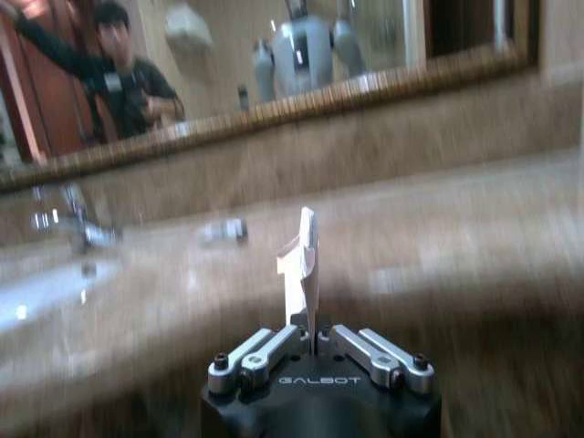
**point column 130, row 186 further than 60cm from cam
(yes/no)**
Yes.

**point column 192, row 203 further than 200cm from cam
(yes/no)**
No.

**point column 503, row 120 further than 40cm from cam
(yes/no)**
Yes.

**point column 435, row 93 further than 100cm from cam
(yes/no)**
No.

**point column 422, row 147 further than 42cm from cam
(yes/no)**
Yes.

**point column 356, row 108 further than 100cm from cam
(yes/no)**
No.

